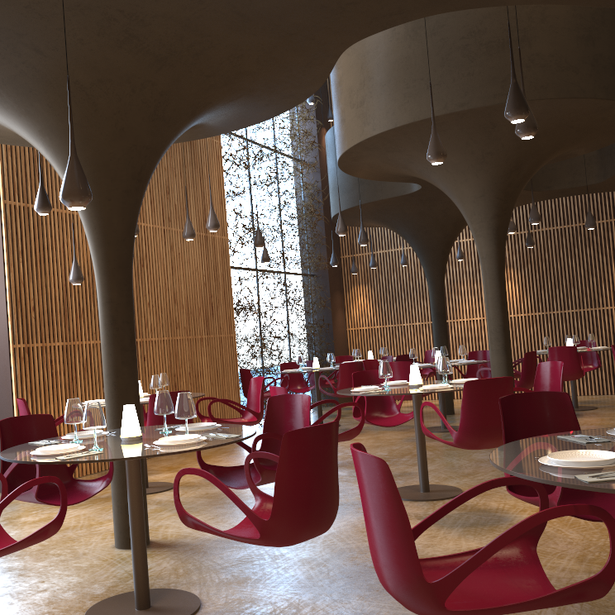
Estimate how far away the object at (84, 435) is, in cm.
525.4
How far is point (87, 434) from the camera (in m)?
5.240
